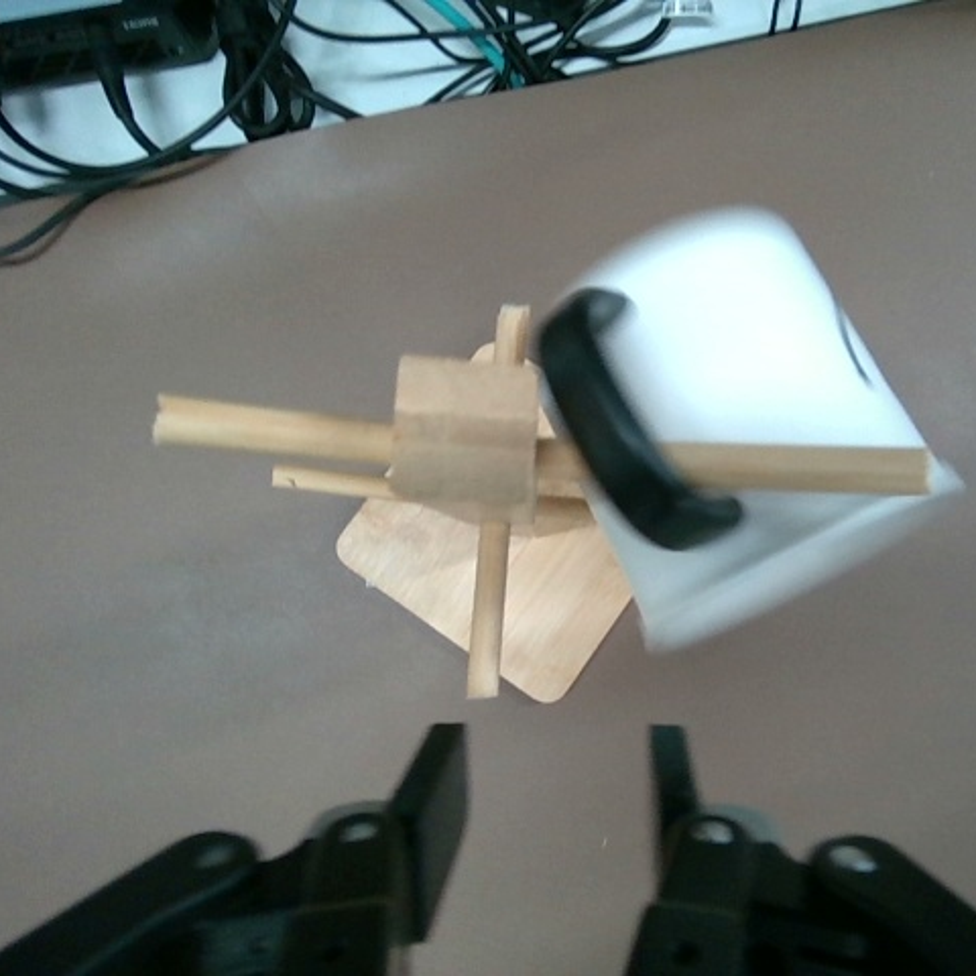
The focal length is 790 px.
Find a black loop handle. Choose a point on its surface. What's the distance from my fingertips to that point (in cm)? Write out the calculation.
Where the fingertips would meet: at (554, 794), depth ≈ 16.4 cm
Black loop handle: at (667, 513), depth ≈ 16.0 cm
Forward = object depth - fingertip depth = 16.0 - 16.4 = -0.4 cm
Right of the fingertips ≈ 2.3 cm
Down from the fingertips ≈ -5.9 cm
Total distance = √(forward² + right² + down²) = √((-0.4)² + 2.3² + (-5.9)²) = 6.3 cm
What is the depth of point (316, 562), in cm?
46.8
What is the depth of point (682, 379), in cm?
19.5
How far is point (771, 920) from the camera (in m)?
0.106
